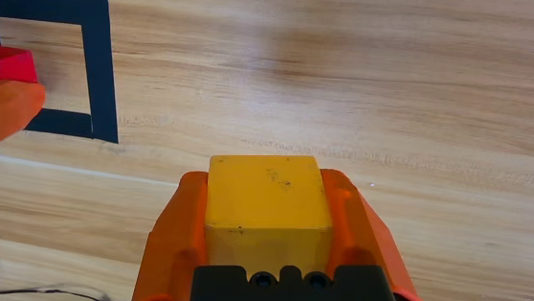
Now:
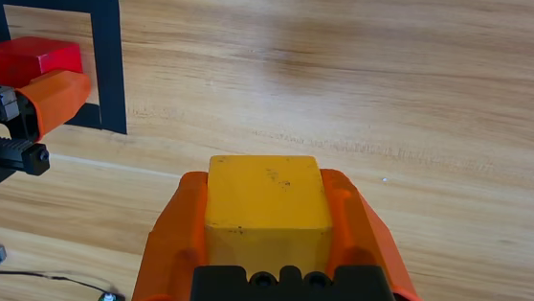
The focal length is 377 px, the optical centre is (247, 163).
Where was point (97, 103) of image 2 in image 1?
[88, 112]
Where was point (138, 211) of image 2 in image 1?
[130, 219]
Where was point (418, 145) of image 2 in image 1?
[404, 150]
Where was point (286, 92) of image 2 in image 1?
[274, 100]
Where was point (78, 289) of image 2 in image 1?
[71, 299]
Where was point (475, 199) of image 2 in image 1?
[460, 203]
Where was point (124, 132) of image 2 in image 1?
[116, 141]
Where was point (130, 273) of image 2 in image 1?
[123, 282]
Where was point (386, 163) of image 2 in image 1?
[373, 168]
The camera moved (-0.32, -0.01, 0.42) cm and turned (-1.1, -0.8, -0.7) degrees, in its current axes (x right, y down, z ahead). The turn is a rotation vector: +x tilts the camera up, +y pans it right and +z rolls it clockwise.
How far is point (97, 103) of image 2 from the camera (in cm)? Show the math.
Match in image 1: (88, 112)
Lens distortion: small
Corrected for the turn = (88, 112) rotated by (1.1, 0.8, 0.7) degrees = (94, 103)
Disparity in x = 94 - 97 = -3 px, too small to triangulate
Depth ~ 26.9 cm
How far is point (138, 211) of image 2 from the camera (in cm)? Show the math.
Match in image 1: (130, 219)
Lens distortion: small
Corrected for the turn = (130, 219) rotated by (1.1, 0.8, 0.7) degrees = (135, 210)
Disparity in x = 135 - 138 = -3 px, too small to triangulate
Depth ~ 31.1 cm
